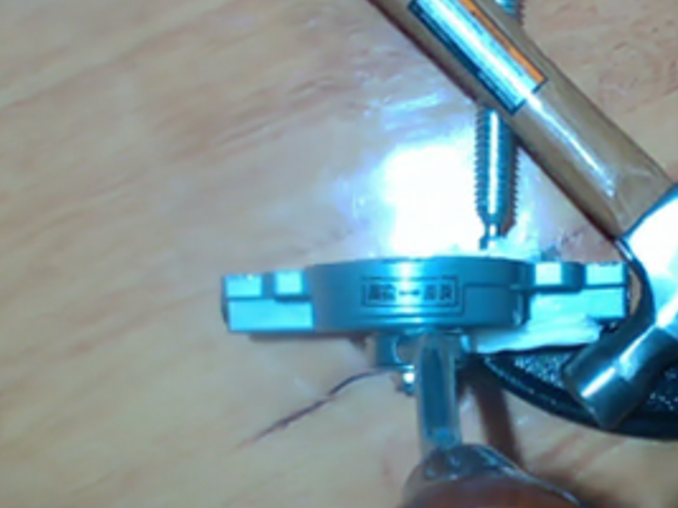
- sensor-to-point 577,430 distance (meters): 0.44
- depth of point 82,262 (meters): 0.47
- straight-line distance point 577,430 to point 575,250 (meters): 0.07
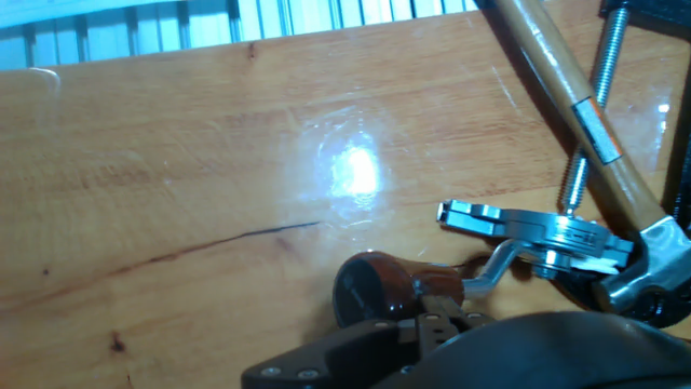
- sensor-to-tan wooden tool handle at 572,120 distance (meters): 0.39
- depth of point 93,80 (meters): 0.43
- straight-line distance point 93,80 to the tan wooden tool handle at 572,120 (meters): 0.41
